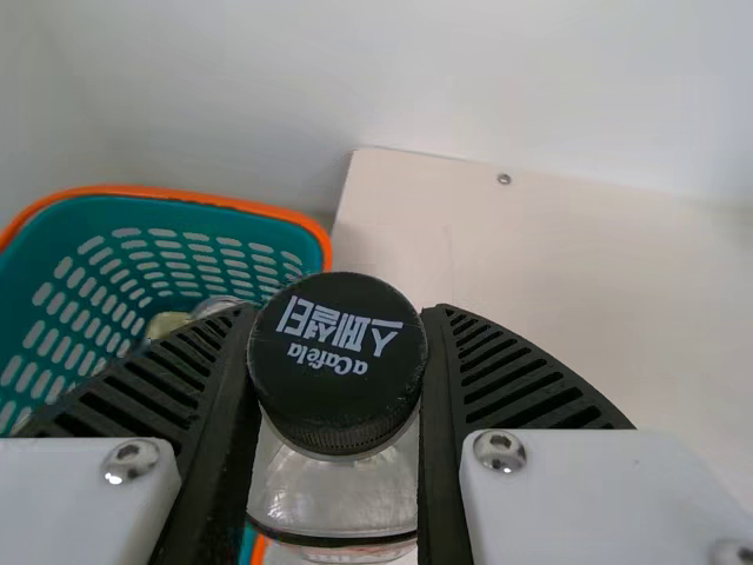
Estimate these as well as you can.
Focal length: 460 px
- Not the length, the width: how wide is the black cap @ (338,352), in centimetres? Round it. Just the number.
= 4
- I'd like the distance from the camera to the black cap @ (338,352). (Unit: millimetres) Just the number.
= 99
